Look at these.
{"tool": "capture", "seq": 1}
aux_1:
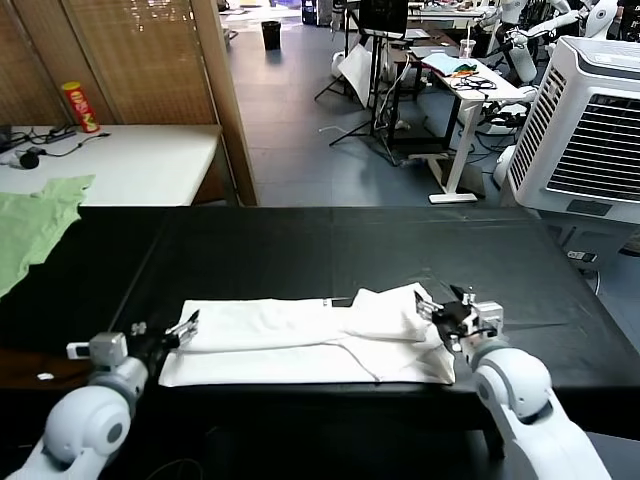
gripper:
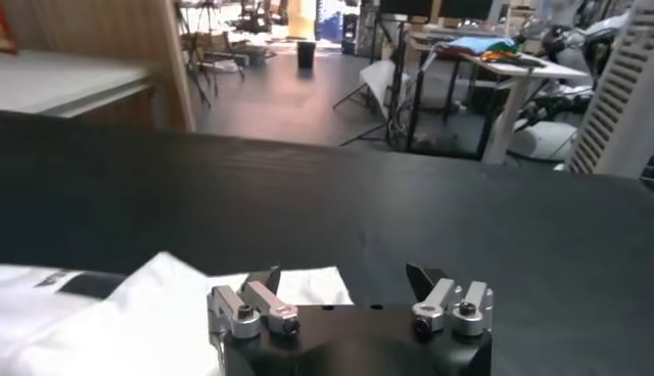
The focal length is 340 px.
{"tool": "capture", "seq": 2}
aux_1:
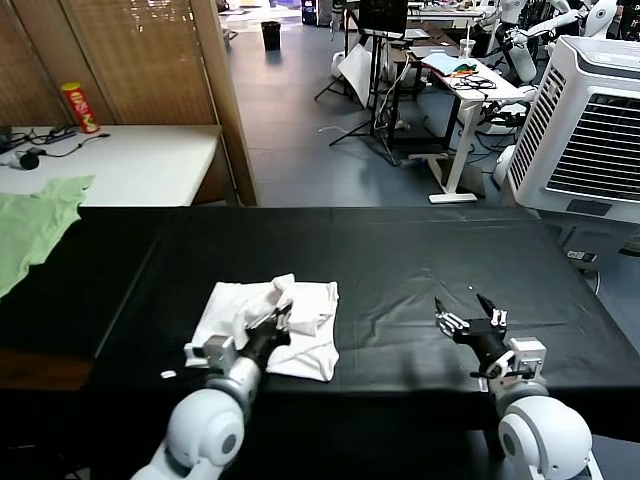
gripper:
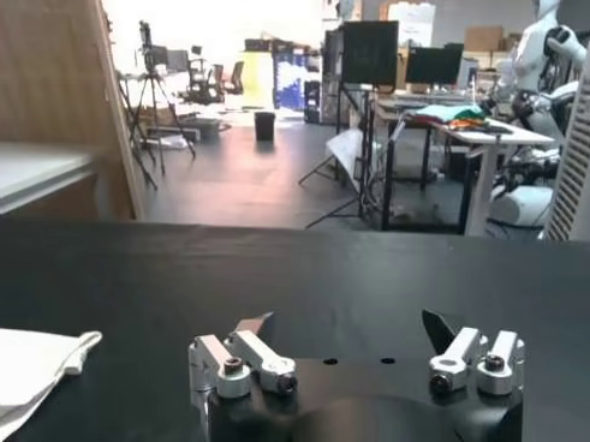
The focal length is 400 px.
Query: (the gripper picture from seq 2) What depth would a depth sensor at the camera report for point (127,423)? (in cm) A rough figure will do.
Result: 33 cm
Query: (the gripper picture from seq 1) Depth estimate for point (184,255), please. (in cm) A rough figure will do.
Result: 34 cm
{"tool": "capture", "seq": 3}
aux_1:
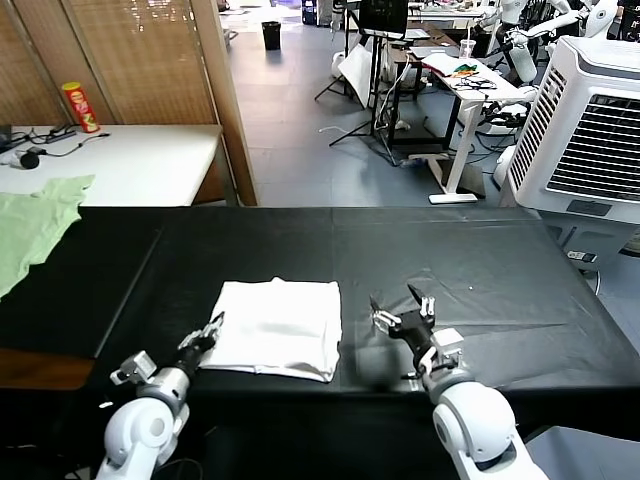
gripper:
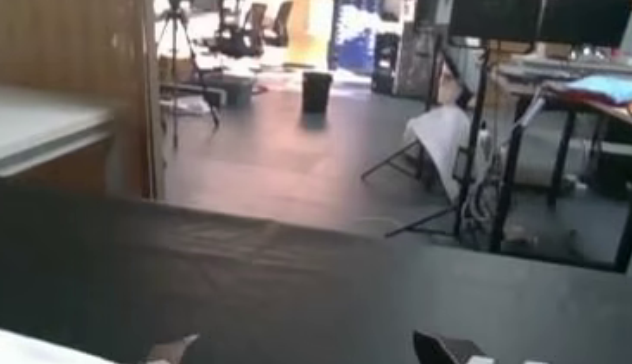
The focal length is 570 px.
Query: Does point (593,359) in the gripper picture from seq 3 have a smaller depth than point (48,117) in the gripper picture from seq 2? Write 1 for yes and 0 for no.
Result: 1
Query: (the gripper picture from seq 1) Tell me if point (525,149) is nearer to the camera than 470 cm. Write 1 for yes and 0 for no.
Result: 1
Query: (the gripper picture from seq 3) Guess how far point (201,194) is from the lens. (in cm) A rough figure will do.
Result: 310 cm
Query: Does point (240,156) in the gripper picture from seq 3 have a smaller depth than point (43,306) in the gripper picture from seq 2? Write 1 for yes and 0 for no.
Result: 0
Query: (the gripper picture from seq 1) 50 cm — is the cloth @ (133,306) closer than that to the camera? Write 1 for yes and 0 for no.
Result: 1
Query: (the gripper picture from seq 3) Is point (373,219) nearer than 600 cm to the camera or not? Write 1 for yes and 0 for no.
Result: 1
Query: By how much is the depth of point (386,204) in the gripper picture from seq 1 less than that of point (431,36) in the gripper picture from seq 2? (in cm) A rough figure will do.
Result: 592 cm
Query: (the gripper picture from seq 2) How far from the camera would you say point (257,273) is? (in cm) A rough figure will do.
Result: 54 cm
